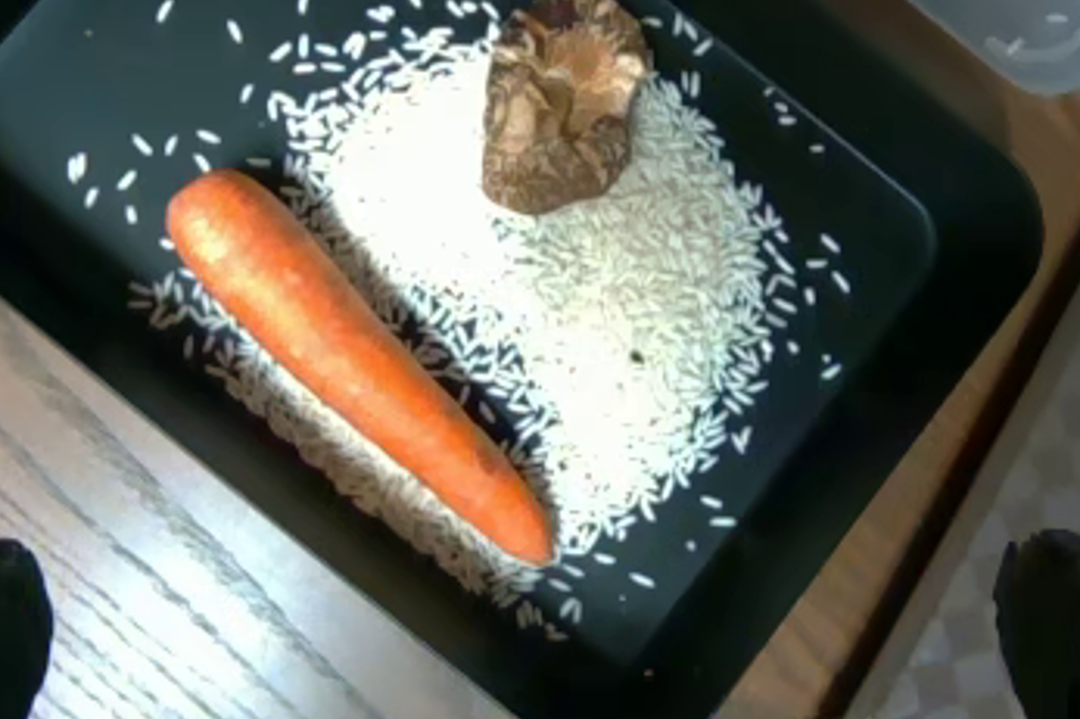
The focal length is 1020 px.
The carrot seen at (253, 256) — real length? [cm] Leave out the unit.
12.9
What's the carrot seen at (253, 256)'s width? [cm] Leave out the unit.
2.4
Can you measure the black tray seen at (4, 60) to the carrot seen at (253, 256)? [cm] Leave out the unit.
10.1
